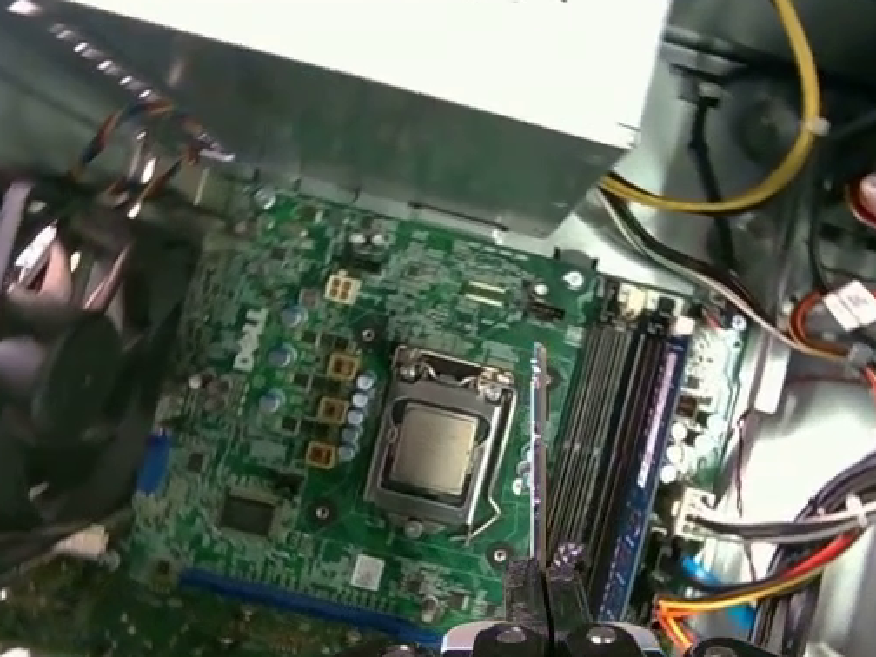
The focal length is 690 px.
**To tow the black fan further from the centre of the photo, which side of it should the rope be tied to, left or right?
1: right
2: left**
2

**Would the black fan need a longer hook than the CPU socket to pull it in to the camera?
1: no
2: yes**
1

**Is the strip of image to the left of the black fan narrower than the strip to its right?
1: no
2: yes**
2

